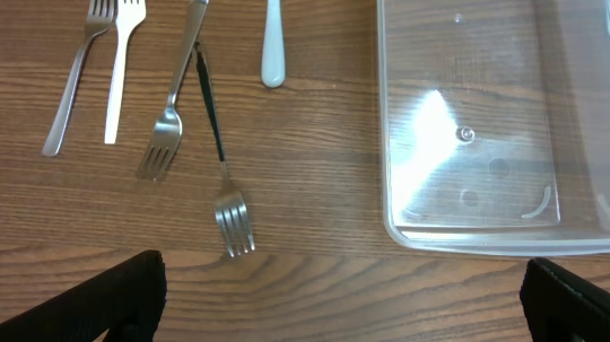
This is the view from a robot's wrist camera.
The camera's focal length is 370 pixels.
Query: Which way should the camera pan to push the metal fork at (165,140) out of the frame as quickly as possible: left or right?
1) left
2) right
Result: 2
Query: Would turning the camera left swing it toward or away from the white fork at (132,3)?
1) away from
2) toward
Result: 2
